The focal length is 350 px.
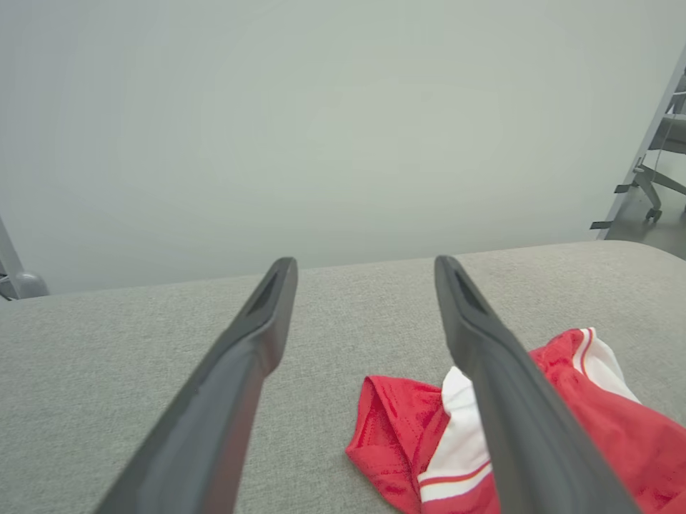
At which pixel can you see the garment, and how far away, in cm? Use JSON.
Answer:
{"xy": [639, 442], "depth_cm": 18.3}

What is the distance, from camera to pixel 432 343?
32.0 cm

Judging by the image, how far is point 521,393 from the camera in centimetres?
6.4

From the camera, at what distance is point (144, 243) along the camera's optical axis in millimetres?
588

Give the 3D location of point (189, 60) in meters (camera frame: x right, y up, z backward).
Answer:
(-0.208, 0.266, -0.460)

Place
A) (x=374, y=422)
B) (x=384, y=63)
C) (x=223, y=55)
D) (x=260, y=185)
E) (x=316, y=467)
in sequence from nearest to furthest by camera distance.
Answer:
1. (x=316, y=467)
2. (x=374, y=422)
3. (x=223, y=55)
4. (x=384, y=63)
5. (x=260, y=185)

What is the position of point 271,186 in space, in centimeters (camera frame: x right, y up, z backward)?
(-11.9, 11.8, -58.1)

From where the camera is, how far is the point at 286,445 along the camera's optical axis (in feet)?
0.77

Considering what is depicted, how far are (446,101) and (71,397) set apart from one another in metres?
0.60

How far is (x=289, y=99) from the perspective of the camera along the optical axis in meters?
0.51

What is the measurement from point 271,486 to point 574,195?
2.643 ft

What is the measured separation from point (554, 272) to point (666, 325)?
0.13 metres

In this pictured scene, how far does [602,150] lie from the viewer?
0.69 m

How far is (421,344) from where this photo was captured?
317mm

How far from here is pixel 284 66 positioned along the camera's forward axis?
488mm

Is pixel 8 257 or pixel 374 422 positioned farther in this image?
pixel 8 257

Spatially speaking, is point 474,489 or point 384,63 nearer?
point 474,489

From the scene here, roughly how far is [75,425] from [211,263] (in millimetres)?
413
